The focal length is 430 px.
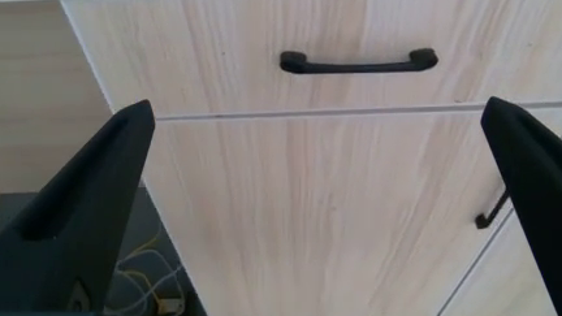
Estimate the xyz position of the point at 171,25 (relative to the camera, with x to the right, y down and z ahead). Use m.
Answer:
(-0.084, -0.102, 0.320)

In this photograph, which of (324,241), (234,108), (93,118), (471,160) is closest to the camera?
(234,108)

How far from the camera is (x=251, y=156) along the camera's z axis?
47.8 cm

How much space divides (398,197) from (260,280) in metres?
0.275

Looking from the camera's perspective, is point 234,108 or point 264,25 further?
point 234,108

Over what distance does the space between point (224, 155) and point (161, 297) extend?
0.774 meters

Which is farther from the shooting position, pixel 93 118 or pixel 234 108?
pixel 93 118

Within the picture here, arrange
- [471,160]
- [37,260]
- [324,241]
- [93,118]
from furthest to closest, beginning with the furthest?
[93,118] > [324,241] > [471,160] > [37,260]

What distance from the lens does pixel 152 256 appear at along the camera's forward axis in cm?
116.6

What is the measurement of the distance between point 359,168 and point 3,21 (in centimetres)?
79.1

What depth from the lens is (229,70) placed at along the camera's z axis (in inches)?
14.23

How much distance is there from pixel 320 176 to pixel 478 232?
10.38 inches

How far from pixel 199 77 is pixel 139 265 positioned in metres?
0.918

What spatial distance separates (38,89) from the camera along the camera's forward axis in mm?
986

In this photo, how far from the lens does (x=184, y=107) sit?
40.1 centimetres

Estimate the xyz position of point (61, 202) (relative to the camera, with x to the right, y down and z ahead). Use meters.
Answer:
(-0.045, 0.009, 0.088)

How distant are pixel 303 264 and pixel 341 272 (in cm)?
6.8

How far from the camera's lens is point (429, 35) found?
0.339m

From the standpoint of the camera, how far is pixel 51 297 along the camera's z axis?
7.1 cm

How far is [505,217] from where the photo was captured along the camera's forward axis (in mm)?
574

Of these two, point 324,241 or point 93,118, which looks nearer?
point 324,241

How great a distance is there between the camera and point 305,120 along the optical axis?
42.6cm

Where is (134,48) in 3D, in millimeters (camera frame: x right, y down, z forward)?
(-118, -88, 337)
